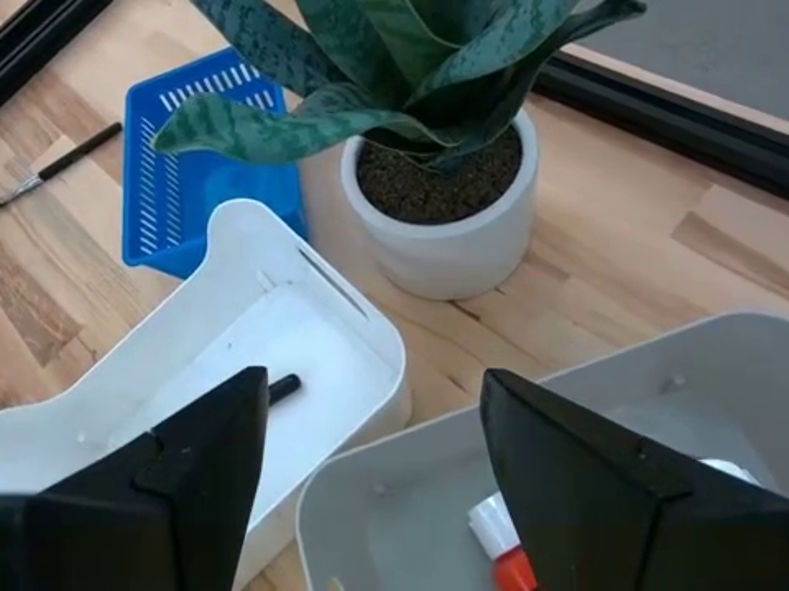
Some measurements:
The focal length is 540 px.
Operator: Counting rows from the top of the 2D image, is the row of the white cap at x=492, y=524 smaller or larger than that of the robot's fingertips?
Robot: larger
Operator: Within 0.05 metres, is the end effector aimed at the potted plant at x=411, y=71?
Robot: no
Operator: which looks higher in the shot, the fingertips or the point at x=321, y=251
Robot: the point at x=321, y=251
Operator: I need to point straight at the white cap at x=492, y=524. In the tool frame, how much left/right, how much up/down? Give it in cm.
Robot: 6.0 centimetres right and 11.5 centimetres down
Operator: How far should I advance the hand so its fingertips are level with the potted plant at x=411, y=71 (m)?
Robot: 0.116 metres
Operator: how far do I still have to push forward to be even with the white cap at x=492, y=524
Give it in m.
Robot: 0.083 metres
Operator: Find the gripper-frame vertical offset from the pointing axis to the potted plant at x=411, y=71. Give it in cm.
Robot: 6.5 centimetres up
